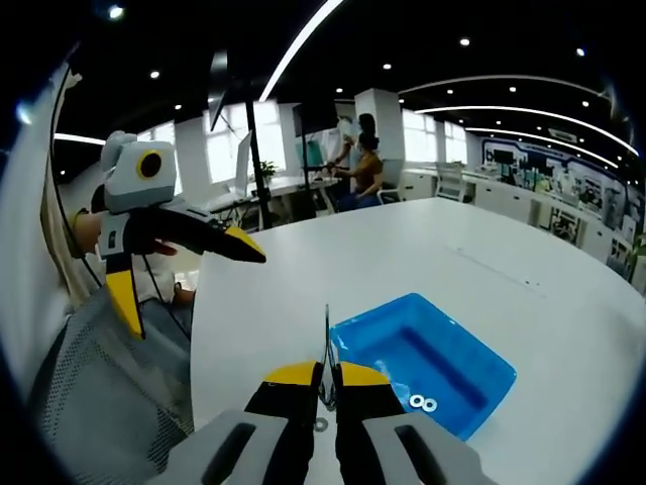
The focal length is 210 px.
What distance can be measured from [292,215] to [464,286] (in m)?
2.675

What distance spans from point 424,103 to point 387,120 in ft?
5.243

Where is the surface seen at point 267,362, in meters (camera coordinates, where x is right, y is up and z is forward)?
(-0.071, -0.129, 0.233)

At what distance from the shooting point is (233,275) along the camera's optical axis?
44.0 cm

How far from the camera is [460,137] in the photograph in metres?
4.846

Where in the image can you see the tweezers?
[327, 345]

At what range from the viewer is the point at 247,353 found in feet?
0.808

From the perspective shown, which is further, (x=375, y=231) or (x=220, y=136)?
(x=220, y=136)

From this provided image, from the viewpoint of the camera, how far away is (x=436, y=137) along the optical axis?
462.4cm

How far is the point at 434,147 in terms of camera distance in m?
4.702

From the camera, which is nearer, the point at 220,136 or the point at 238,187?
the point at 238,187

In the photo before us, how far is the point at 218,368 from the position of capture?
220 mm

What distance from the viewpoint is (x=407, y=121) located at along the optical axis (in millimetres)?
4221

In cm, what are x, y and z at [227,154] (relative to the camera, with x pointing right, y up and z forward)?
(-196.1, 205.2, 357.4)

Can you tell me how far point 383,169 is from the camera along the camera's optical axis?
6.898ft

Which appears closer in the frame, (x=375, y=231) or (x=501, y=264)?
(x=501, y=264)

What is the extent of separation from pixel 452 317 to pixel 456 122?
703.2cm

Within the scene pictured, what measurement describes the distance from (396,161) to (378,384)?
2.426 metres

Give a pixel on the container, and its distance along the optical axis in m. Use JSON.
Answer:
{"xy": [444, 353], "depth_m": 0.199}
